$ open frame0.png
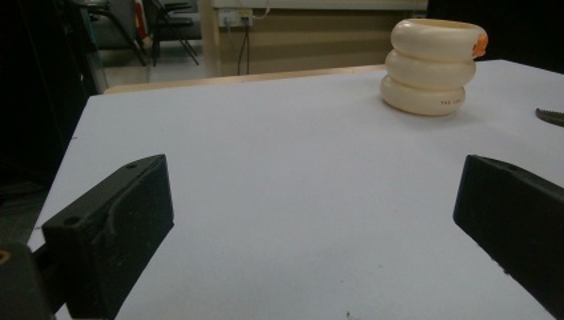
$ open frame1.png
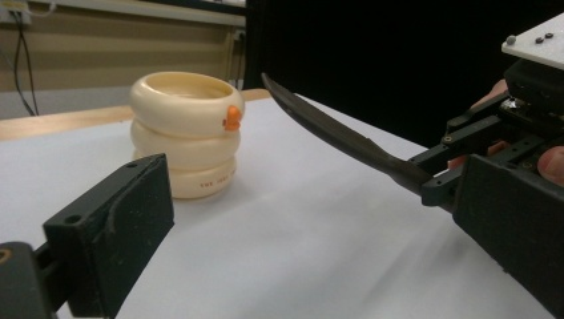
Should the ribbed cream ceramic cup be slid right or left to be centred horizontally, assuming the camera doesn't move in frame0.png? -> left
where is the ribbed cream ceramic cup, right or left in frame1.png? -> left
